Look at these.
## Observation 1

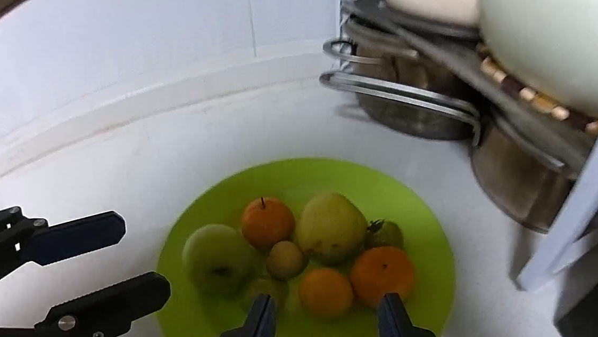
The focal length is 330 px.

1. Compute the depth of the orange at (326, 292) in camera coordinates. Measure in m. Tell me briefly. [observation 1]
0.198 m.
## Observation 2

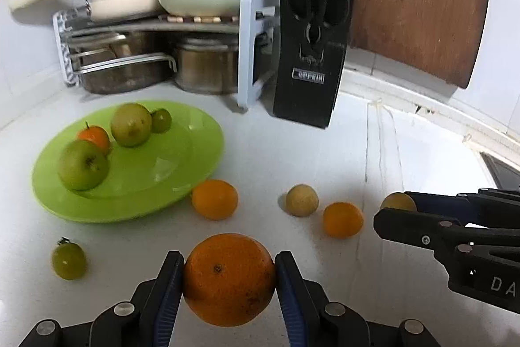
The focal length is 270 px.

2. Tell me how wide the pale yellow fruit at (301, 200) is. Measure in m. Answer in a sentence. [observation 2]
I'd estimate 0.029 m.
